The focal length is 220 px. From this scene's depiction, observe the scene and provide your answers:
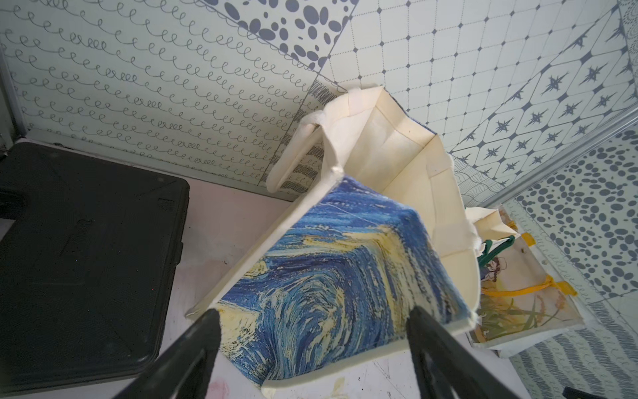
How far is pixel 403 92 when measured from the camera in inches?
16.76

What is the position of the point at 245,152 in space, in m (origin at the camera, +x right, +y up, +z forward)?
(-0.140, 0.078, 0.456)

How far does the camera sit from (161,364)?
0.066 m

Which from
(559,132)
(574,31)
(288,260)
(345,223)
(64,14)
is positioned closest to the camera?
(345,223)

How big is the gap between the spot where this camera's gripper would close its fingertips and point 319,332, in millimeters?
151

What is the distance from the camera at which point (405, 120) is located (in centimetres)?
38.0

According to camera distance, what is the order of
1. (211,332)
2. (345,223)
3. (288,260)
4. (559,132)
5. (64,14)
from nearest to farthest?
(211,332) → (345,223) → (288,260) → (64,14) → (559,132)

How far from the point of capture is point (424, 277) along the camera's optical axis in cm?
14.4

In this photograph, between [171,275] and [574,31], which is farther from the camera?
[574,31]

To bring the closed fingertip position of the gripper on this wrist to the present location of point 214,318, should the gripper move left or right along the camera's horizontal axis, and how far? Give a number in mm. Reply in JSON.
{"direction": "left", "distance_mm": 41}

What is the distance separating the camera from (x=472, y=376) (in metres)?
0.061

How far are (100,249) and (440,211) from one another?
1.213ft

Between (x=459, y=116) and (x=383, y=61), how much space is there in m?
0.242

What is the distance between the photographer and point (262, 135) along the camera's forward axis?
434 mm

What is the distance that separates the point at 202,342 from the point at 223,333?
268 mm

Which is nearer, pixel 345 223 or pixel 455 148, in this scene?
pixel 345 223

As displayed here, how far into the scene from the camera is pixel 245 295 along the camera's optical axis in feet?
0.807

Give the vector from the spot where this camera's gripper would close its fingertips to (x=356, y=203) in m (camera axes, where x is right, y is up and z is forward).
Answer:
(0.027, 0.044, 0.050)

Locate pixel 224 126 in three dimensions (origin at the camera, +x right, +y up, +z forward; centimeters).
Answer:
(-16.2, 11.5, 40.5)

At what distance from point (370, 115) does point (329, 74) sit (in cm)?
9.7

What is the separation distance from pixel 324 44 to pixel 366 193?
0.293 meters

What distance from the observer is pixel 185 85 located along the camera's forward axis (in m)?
0.346

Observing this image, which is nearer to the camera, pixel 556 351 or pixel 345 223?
pixel 345 223

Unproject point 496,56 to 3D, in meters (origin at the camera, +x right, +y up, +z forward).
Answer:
(0.336, 0.237, 0.412)

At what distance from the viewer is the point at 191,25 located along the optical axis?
0.964 feet

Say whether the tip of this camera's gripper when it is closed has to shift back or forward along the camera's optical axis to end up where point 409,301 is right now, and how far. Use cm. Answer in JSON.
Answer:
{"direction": "forward", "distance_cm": 5.8}

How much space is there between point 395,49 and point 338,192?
33.9 centimetres
